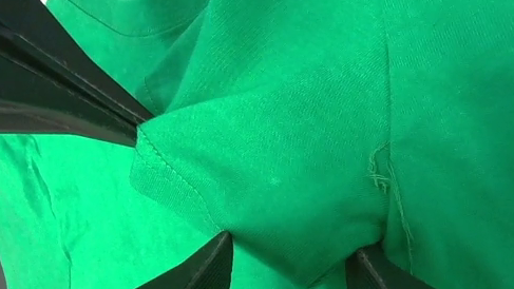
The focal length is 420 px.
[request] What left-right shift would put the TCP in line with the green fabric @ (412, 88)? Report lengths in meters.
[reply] Maybe 0.038 meters right.
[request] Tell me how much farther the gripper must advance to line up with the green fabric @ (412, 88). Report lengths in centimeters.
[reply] 2.3 centimeters ahead.
